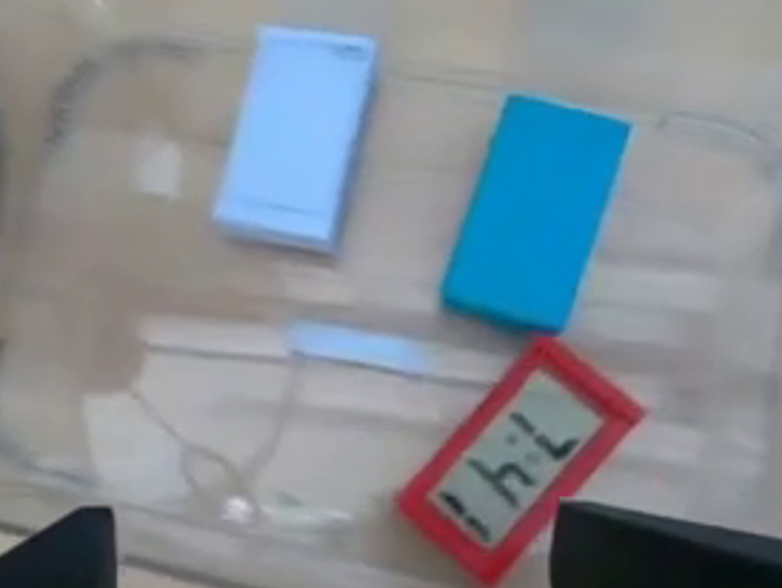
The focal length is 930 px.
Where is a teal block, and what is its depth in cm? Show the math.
Position in the image: (540, 212)
Endpoints: (496, 324), (572, 108)
Apparent size = √((572 - 496)² + (324 - 108)²) = 229 px
Physical size ≈ 6.4 cm
Distance = focal length · physical size / apparent size = 930 · 6.4 / 229 = 26.0 cm
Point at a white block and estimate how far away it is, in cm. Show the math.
Position in the image: (298, 138)
Endpoints: (271, 244), (324, 34)
Apparent size = √((324 - 271)² + (244 - 34)²) = 217 px
Physical size ≈ 6.5 cm
Distance = focal length · physical size / apparent size = 930 · 6.5 / 217 = 27.9 cm
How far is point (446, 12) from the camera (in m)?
0.287
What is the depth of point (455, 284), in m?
0.253
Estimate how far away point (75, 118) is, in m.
0.301
